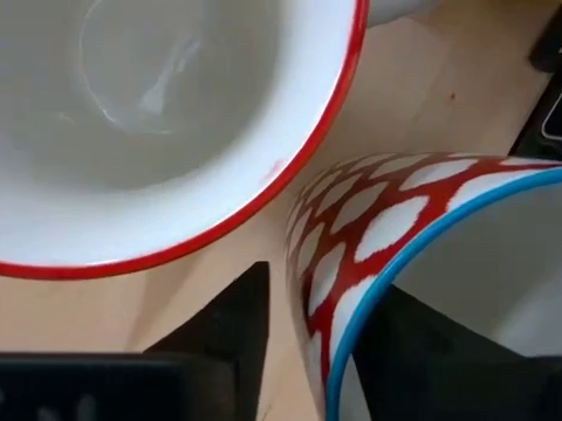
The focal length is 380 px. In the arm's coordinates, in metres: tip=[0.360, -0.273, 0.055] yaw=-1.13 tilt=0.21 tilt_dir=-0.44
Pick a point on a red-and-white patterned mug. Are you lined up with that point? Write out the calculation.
Red-and-white patterned mug: at (384, 228)
Spot straight below the gripper: (277, 228)
Offset right in the picture ~ 0.007 m
Offset up in the picture ~ 0.023 m
Picture right, in the arm's axes = (cos(yaw), sin(yaw)) = (cos(-1.13), sin(-1.13)) = (0.427, -0.904)
Picture up, in the arm's axes = (-sin(yaw), cos(yaw)) = (0.904, 0.427)
Move = offset right * picture right + offset up * picture up = 0.007 * (0.427, -0.904) + 0.023 * (0.904, 0.427) = (0.024, 0.003) m
Goal = tip + move = (0.360, -0.273) + (0.024, 0.003) = (0.384, -0.270) m
Distance to move = sqrt(0.024**2 + 0.003**2) = 0.024 m
Lined up (within 0.02 m)? 0.024 >= 0.02, so no
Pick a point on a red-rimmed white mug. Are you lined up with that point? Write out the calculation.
Red-rimmed white mug: at (114, 121)
Spot straight below the gripper: (277, 228)
Offset right in the picture ~ -0.065 m
Offset up in the picture ~ 0.046 m
Picture right, in the arm's axes = (cos(yaw), sin(yaw)) = (cos(-1.13), sin(-1.13)) = (0.427, -0.904)
Picture up, in the arm's axes = (-sin(yaw), cos(yaw)) = (0.904, 0.427)
Move = offset right * picture right + offset up * picture up = -0.065 * (0.427, -0.904) + 0.046 * (0.904, 0.427) = (0.014, 0.078) m
Goal = tip + move = (0.360, -0.273) + (0.014, 0.078) = (0.374, -0.195) m
Distance to move = sqrt(0.014**2 + 0.078**2) = 0.079 m
Lined up (within 0.02 m)? 0.079 >= 0.02, so no
